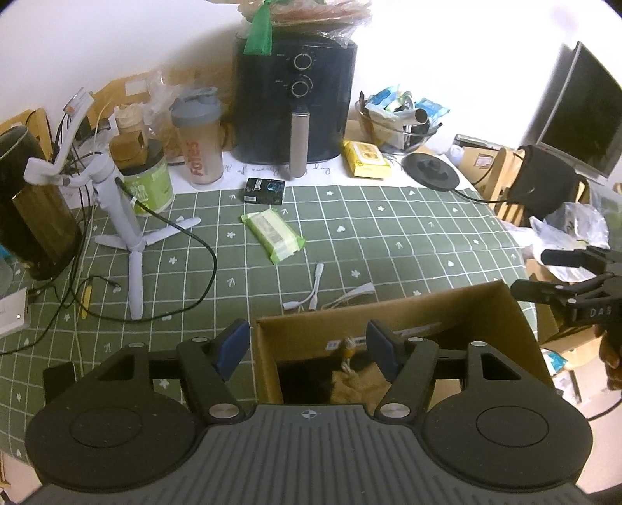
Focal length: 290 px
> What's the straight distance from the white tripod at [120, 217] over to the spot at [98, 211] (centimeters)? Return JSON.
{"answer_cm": 23.3}
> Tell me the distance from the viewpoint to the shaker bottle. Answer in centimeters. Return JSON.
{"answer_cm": 45.7}
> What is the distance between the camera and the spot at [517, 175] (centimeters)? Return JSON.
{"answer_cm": 61.1}
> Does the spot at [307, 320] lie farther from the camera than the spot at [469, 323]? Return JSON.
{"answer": false}
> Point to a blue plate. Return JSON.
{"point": null}
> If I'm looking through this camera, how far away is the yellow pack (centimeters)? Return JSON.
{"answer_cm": 60.1}
